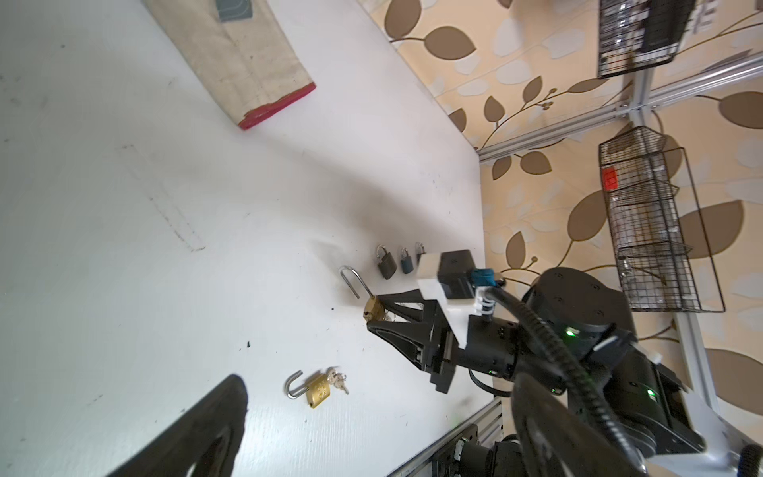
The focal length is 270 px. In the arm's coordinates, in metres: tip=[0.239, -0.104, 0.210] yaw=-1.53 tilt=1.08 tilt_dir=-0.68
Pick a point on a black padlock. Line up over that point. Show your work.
Black padlock: at (388, 267)
Spot straight below the gripper: (183, 349)
Gap right in the picture ≈ 0.254 m
Gap up in the picture ≈ 0.093 m
Picture right, in the arm's axes = (cos(yaw), sin(yaw)) = (cos(-1.53), sin(-1.53)) = (0.041, -0.999)
Picture up, in the arm's axes = (-sin(yaw), cos(yaw)) = (0.999, 0.041)
Move = gap right · picture right + gap up · picture up = 0.254 · (0.041, -0.999) + 0.093 · (0.999, 0.041) = (0.103, -0.250) m
Target = tip + move = (0.239, -0.104) + (0.103, -0.250) = (0.342, -0.354) m
Length of the move = √(0.103² + (-0.250)²) = 0.270 m
Lined up before moving (within 0.02 m)? 0.270 ≥ 0.02, so no
